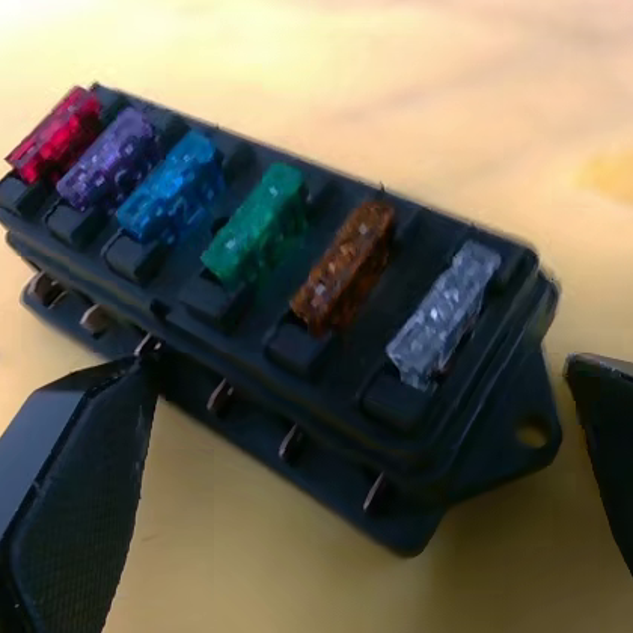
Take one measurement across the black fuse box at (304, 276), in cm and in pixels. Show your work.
Physical size ≈ 5.0 cm
Opposite edges: (207, 424), (366, 184)
Apparent size = √((366 − 207)² + (424 − 184)²) = 288 px
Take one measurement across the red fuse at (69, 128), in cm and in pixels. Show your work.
Physical size ≈ 2.3 cm
Opposite edges: (22, 179), (97, 100)
Apparent size = √((97 − 22)² + (179 − 100)²) = 109 px
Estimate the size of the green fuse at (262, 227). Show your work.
Physical size ≈ 2.1 cm
Opposite edges: (221, 281), (302, 178)
Apparent size = √((302 − 221)² + (281 − 178)²) = 131 px
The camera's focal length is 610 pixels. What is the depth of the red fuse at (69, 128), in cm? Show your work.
Depth = focal length × physical size ÷ apparent size = 610 × 2.3 ÷ 109 = 12.9 cm
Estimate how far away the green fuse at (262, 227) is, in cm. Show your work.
Depth = focal length × physical size ÷ apparent size = 610 × 2.1 ÷ 131 = 9.8 cm
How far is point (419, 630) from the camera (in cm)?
9.3
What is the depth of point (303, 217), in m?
0.100
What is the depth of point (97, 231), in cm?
11.2
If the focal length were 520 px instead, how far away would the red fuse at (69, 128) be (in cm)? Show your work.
Depth = focal length × physical size ÷ apparent size = 520 × 2.3 ÷ 109 = 11.0 cm
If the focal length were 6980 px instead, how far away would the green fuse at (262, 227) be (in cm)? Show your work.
Depth = focal length × physical size ÷ apparent size = 6980 × 2.1 ÷ 131 = 111.9 cm
